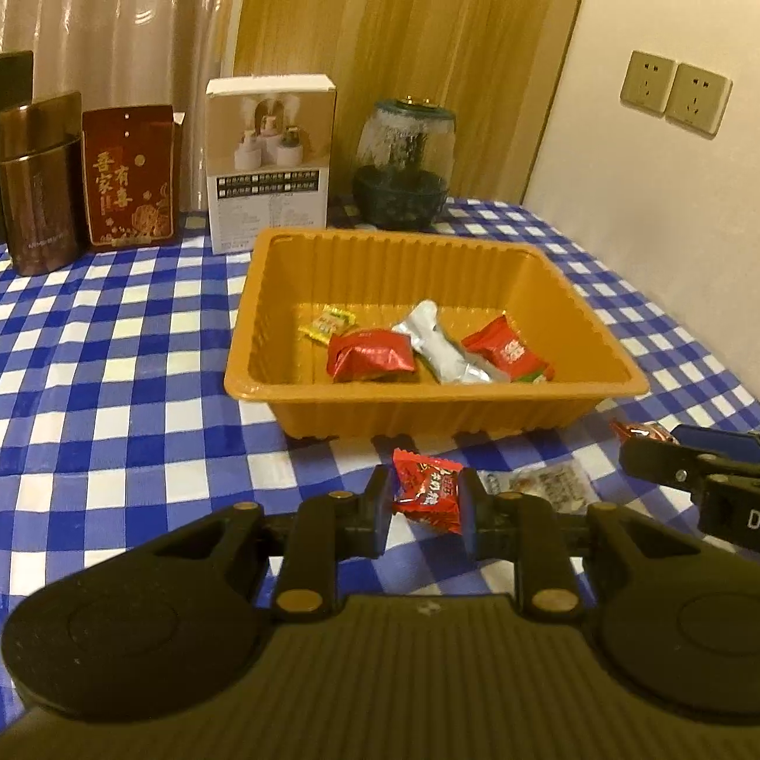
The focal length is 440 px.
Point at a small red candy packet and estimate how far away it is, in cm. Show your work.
Location: (427, 497)
Edge pixels: (426, 523), (428, 456)
Apparent size = sqrt((428 - 426)**2 + (523 - 456)**2) = 67 px
Real size ~ 2.5 cm
Depth = focal length * real size / apparent size = 440 * 2.5 / 67 = 16.4 cm
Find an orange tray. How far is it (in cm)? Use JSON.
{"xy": [375, 275], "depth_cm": 39.3}
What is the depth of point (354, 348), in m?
0.31
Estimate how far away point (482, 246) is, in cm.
40.6
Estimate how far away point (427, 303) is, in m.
0.36
